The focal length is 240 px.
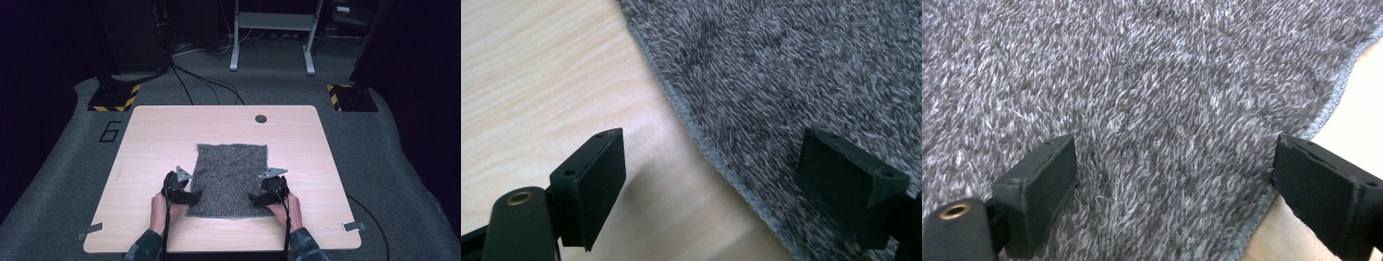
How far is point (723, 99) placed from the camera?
0.338 feet

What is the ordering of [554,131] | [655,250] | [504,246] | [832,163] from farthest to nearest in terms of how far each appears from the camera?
1. [554,131]
2. [655,250]
3. [832,163]
4. [504,246]

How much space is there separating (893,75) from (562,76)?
16.6 centimetres

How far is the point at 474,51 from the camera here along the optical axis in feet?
0.491

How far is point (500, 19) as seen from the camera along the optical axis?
0.161 m

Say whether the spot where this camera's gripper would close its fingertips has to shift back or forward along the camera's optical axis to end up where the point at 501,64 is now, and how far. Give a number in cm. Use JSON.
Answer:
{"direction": "forward", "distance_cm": 3.0}

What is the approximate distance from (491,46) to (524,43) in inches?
0.85

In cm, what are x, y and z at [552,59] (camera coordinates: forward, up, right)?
(14.2, 4.3, -8.5)

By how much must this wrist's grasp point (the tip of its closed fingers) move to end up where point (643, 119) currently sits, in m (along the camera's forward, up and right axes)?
(0.007, 0.013, -0.034)

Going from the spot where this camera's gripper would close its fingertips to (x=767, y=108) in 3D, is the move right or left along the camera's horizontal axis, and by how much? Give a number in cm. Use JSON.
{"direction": "right", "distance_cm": 2.3}

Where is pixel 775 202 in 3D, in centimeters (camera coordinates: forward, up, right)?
(8.5, -2.6, 3.0)

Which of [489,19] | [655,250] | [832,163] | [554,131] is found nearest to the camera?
[832,163]

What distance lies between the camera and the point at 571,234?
6.7cm

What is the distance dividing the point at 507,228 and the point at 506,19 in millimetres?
170

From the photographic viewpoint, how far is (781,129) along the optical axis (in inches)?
3.79

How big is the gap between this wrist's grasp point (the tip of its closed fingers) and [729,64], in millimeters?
41

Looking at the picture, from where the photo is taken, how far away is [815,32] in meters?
0.120

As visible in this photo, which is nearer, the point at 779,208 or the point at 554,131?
the point at 779,208

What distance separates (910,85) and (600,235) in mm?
146

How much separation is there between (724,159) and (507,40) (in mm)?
160

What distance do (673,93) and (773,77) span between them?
46mm

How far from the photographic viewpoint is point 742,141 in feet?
0.311

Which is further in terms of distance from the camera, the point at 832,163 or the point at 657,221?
the point at 657,221

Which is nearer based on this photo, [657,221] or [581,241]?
[581,241]

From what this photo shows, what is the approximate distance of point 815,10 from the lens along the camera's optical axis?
0.129m

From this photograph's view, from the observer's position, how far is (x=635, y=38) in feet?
0.460

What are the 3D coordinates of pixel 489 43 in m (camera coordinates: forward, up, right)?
(0.152, 0.057, -0.131)
